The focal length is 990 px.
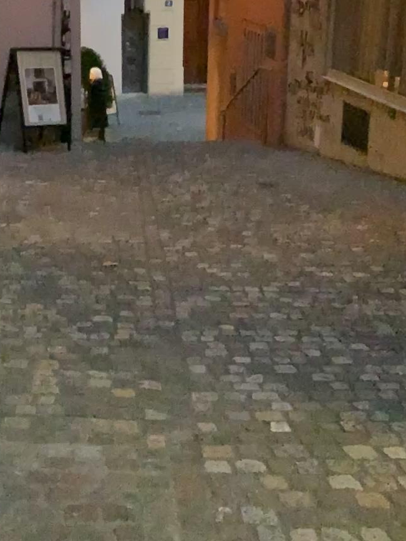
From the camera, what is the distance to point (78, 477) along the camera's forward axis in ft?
9.94

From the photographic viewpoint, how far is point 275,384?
3.88 meters

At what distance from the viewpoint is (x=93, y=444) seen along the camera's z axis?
327cm

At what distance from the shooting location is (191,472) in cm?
312

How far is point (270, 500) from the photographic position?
2977 mm

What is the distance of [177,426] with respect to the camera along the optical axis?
346 cm
